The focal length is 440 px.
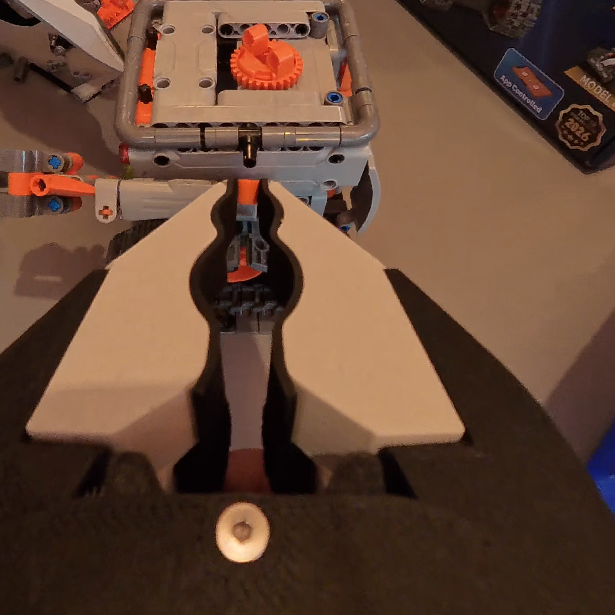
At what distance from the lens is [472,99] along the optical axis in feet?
1.083

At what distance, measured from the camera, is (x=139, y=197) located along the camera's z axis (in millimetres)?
146

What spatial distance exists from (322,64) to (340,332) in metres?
0.133

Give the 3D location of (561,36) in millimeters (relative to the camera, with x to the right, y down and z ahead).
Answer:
(158, -175, 277)

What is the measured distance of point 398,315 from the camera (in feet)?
0.288

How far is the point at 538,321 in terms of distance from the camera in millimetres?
266

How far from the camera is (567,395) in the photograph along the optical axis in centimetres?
25.2

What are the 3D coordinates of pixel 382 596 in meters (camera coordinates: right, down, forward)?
(0.007, 0.028, 0.053)

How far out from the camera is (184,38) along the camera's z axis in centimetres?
15.7

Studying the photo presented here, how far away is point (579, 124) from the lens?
29.7 cm

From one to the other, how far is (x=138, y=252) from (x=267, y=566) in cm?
6.6

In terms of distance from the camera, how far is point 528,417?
7.6cm

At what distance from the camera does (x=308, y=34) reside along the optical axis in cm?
17.2

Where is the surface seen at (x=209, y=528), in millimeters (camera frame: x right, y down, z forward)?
(-12, 24, 54)
